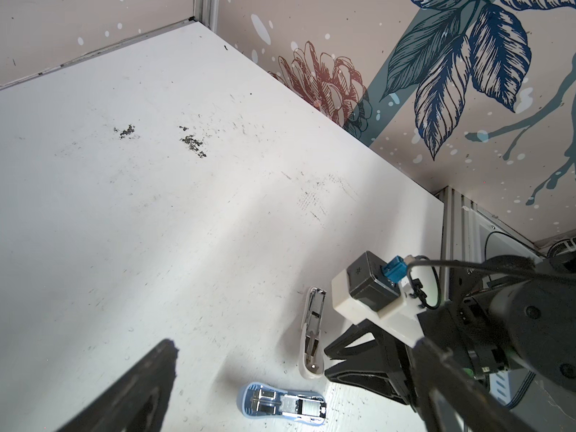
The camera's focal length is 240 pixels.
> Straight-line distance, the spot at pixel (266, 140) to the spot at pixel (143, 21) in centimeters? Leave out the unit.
34.0
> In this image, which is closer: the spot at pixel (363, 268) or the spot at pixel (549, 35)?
spot at pixel (363, 268)
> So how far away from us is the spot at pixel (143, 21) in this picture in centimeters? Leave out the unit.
48.6
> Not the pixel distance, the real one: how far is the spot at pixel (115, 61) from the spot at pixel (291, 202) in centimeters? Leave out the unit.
37.6
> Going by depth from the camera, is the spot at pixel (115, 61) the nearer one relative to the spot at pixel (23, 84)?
No.
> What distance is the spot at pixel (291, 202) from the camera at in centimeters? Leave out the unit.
41.1
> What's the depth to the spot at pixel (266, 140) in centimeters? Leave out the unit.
45.8
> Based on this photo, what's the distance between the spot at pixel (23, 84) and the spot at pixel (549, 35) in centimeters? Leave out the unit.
77.5
